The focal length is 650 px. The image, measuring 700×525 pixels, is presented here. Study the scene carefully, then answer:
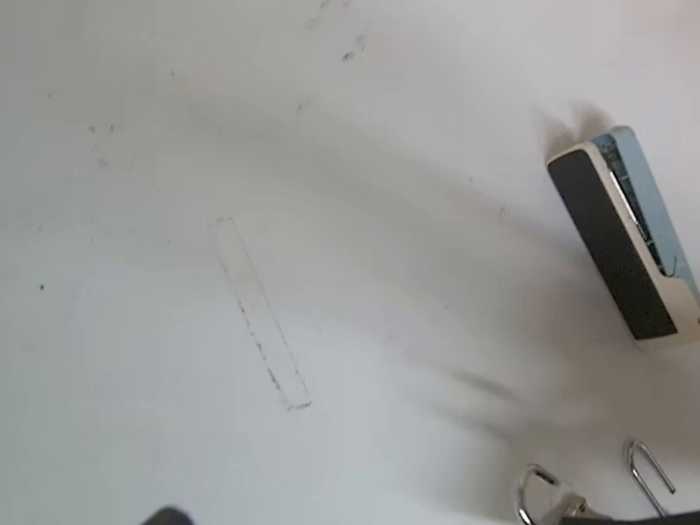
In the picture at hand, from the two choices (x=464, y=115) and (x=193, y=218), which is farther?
(x=464, y=115)

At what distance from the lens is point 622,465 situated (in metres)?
0.411

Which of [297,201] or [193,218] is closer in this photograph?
[193,218]

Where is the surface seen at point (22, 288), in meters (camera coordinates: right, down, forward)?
(-0.117, 0.006, 0.290)

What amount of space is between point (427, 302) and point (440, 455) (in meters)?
0.075

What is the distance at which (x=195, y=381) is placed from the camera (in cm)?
31.0

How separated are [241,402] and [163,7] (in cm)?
17.5

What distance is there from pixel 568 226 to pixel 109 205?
26.9 cm

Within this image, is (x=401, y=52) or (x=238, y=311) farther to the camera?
(x=401, y=52)

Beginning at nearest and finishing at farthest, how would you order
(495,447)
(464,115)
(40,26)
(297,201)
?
(40,26), (297,201), (495,447), (464,115)

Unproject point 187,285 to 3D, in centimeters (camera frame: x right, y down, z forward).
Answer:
(-6.5, 0.7, 31.5)

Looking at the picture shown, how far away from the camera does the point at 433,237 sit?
1.220 ft

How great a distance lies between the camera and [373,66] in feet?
1.219

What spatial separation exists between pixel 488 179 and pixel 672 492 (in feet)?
0.796

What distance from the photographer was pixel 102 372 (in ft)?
0.975

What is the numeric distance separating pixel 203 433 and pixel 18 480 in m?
0.062

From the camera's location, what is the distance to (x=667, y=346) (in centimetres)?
41.0

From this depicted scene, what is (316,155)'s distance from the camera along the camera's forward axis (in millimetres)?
349

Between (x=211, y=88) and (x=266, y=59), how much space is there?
3.3 centimetres

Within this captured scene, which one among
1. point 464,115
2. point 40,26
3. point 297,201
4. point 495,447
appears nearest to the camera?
point 40,26

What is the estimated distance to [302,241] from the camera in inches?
13.36

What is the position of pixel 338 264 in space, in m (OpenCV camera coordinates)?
(-0.002, 0.000, 0.346)

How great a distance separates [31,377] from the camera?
28.7 cm
